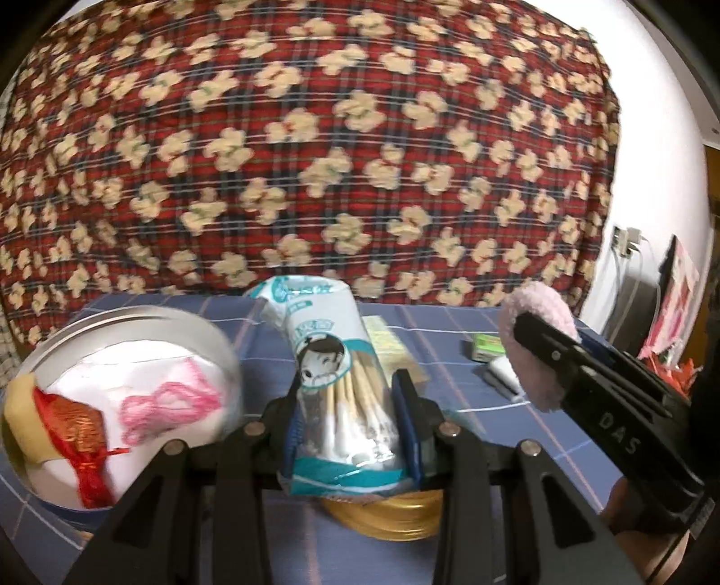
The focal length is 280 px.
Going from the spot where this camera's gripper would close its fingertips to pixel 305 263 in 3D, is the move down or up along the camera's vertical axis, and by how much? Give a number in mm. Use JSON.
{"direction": "up", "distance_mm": 111}

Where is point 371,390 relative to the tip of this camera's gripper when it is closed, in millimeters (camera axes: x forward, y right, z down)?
(-40, 7, -7)

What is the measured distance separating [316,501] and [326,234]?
379mm

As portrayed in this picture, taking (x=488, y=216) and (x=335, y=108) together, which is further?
(x=488, y=216)

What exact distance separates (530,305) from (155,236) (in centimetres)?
51.9

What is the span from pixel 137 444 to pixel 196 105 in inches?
17.86

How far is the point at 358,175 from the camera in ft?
1.30

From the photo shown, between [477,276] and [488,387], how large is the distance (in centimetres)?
29.8

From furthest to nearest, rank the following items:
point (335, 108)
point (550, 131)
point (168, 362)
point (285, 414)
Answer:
point (550, 131)
point (335, 108)
point (168, 362)
point (285, 414)

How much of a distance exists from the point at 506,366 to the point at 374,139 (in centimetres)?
38.1

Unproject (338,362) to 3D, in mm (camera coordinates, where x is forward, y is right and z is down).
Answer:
(93, -5, 19)

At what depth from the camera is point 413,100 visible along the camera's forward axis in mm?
344

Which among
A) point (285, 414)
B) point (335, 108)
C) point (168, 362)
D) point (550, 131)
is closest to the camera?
point (285, 414)

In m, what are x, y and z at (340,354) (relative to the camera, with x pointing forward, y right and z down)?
(0.095, -0.004, 0.016)

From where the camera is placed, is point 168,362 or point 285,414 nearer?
point 285,414

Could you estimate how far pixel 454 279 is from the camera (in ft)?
1.75

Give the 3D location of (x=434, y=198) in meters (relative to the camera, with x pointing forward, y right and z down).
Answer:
(0.441, 0.145, -0.192)

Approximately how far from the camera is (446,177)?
1.396ft

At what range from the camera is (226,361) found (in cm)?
24.5

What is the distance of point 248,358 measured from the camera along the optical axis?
314 mm

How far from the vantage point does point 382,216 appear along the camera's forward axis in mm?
441

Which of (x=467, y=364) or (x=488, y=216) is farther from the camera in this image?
(x=488, y=216)

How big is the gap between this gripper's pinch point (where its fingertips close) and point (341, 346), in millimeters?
39

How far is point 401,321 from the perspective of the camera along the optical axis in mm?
459

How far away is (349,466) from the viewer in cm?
7.2

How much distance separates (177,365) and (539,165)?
0.71 meters

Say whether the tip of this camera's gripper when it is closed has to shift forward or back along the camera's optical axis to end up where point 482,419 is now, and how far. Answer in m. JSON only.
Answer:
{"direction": "forward", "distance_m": 0.129}
